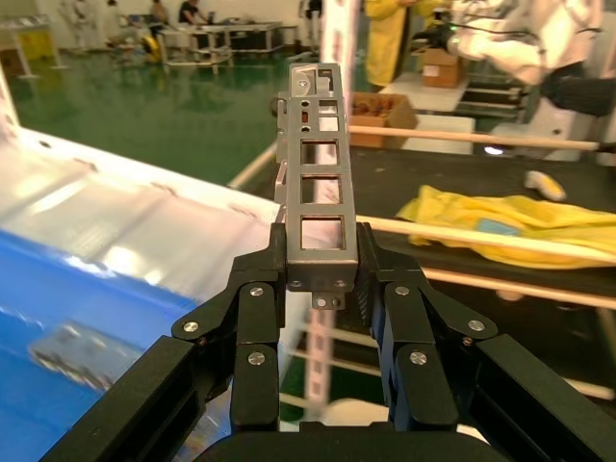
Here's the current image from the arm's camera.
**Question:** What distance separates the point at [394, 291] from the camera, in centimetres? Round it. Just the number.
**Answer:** 12

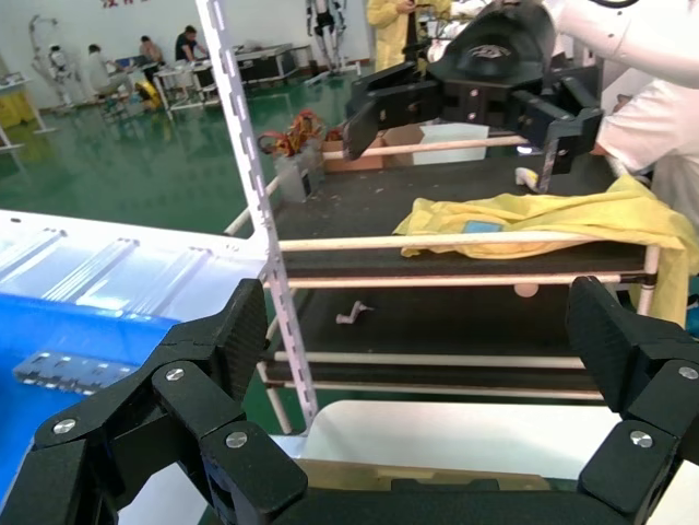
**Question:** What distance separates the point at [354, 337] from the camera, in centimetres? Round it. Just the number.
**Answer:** 147

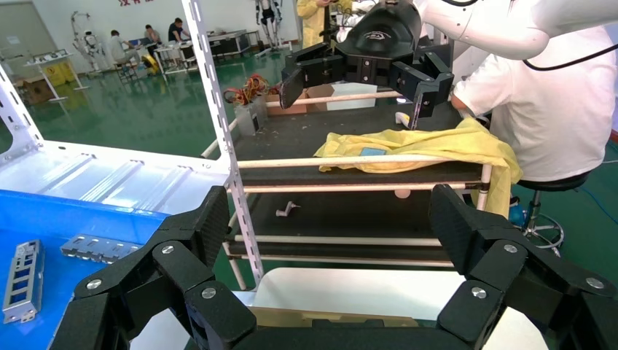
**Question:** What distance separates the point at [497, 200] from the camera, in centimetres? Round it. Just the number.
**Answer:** 106

